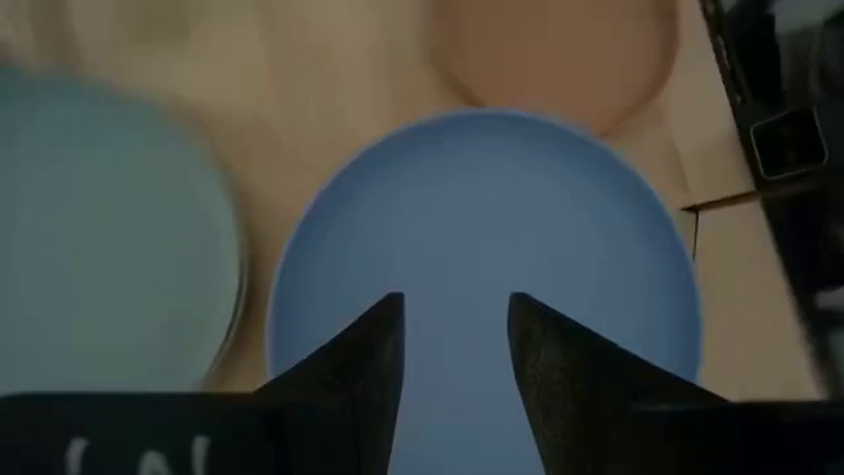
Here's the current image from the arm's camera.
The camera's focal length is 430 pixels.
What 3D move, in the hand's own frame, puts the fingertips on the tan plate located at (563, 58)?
9.1cm right, then 7.5cm up, then 24.2cm forward.
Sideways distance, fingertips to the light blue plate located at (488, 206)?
2.4cm right.
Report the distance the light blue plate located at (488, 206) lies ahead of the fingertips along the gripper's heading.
About 13.2cm.
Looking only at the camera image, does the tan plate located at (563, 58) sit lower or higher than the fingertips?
Higher.
